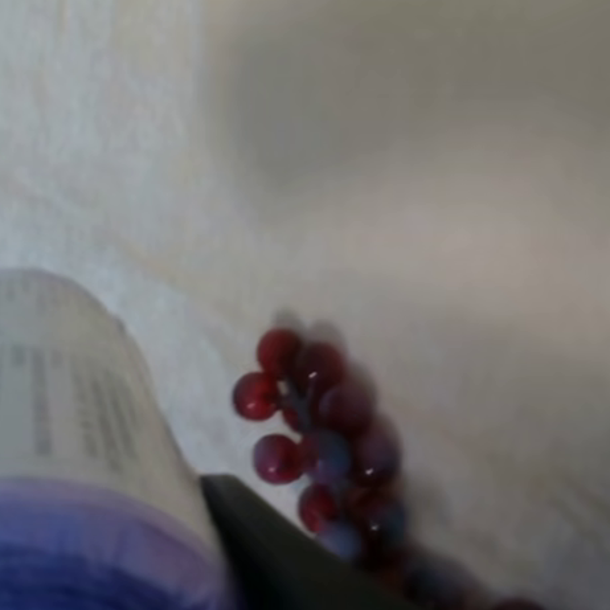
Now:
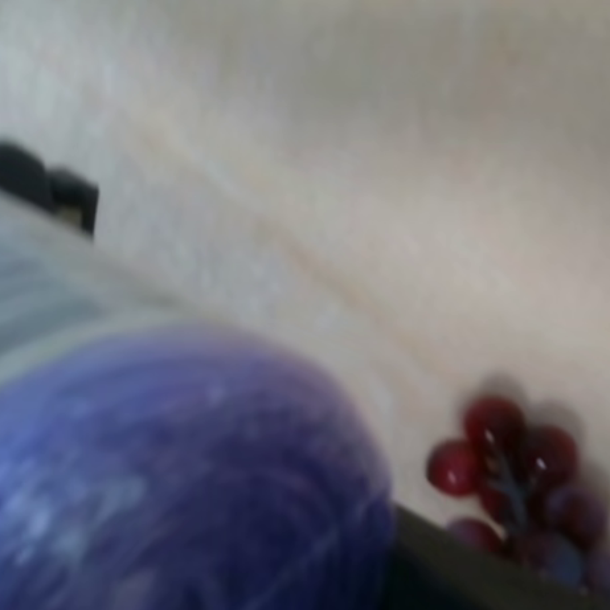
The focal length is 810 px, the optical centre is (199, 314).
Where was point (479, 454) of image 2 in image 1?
[271, 380]
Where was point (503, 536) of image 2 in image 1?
[298, 441]
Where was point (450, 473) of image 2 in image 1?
[249, 402]
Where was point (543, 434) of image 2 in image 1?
[312, 352]
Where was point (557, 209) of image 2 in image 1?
[292, 170]
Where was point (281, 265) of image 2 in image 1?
[118, 263]
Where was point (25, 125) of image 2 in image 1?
out of view
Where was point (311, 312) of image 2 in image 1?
[148, 298]
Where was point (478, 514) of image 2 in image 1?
[287, 429]
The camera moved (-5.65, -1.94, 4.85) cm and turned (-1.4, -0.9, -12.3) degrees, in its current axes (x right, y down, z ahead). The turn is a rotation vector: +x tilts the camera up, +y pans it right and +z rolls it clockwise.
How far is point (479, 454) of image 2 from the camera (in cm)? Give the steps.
Match in image 1: (271, 380)
Lens distortion: small
With the camera's turn undone = (271, 380) rotated by (1.4, 0.9, 12.3) degrees = (270, 376)
Shift in x = 270 - 479 = -209 px
Pixels from centre = 270 - 199 = 71 px
Depth = (focal length × move right - pixels from centre × move ahead) / shift = (810 × (-5.65) - 71 × 4.85) / (-209) = (-4576.5 - 344.35) / (-209) = -4920.85 / (-209) = 23.5 cm
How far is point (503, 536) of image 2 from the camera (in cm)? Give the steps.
Match in image 1: (298, 441)
Lens distortion: small
With the camera's turn undone = (298, 441) rotated by (1.4, 0.9, 12.3) degrees = (283, 441)
Shift in x = 283 - 503 = -220 px
Pixels from centre = 283 - 199 = 84 px
Depth = (focal length × move right - pixels from centre × move ahead) / shift = (810 × (-5.65) - 84 × 4.85) / (-220) = (-4576.5 - 407.4) / (-220) = -4983.9 / (-220) = 22.7 cm
